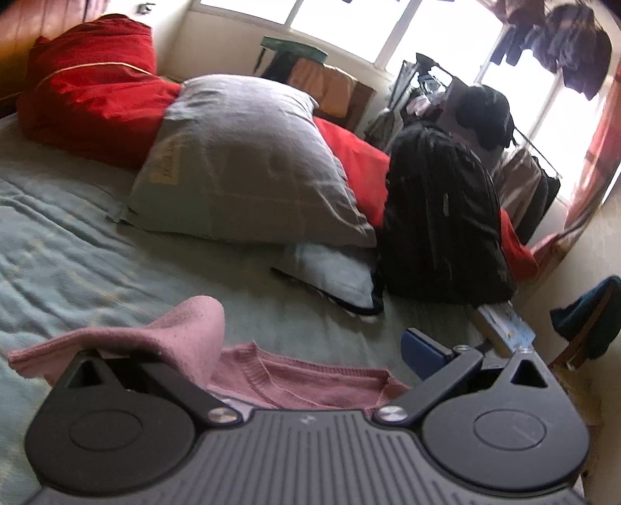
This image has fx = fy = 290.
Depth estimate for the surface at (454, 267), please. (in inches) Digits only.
18.4
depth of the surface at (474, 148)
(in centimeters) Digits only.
147.4
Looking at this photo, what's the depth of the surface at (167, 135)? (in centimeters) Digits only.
46.8
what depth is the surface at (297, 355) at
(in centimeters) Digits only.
36.0
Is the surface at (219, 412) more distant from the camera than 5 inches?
no
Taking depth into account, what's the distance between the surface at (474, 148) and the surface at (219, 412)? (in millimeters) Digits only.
1908
